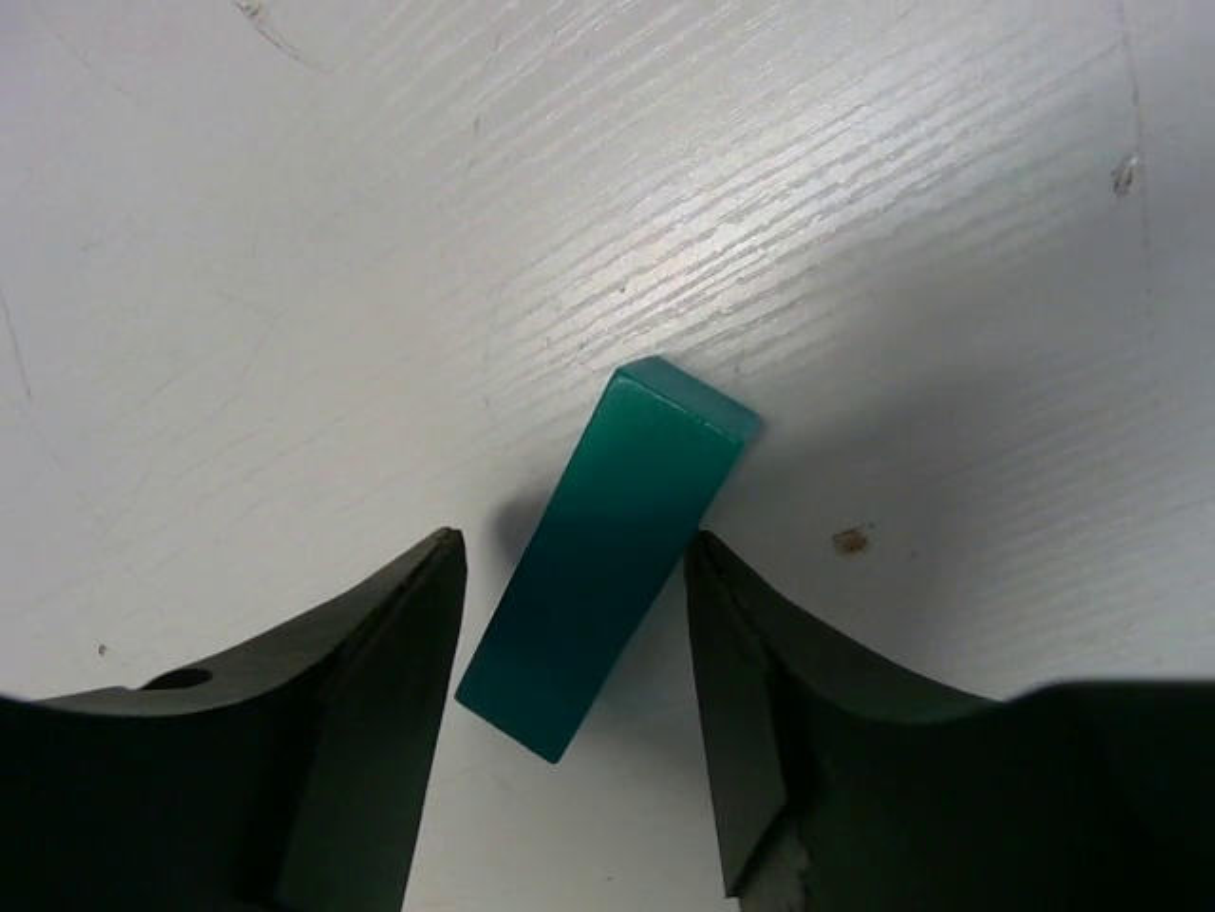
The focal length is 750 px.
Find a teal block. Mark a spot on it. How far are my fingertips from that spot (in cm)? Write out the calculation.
Where the fingertips would meet: at (576, 550), depth ~ 14.9 cm
Teal block: at (665, 437), depth ~ 12.3 cm
Forward = object depth - fingertip depth = 12.3 - 14.9 = -2.6 cm
Right of the fingertips ~ 1.6 cm
Down from the fingertips ~ -2.1 cm
Straight-line distance = sqrt(forward**2 + right**2 + down**2) = sqrt((-2.6)**2 + 1.6**2 + (-2.1)**2) = 3.7 cm
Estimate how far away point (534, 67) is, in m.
0.137
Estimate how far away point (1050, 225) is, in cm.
11.8
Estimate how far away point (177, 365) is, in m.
0.178
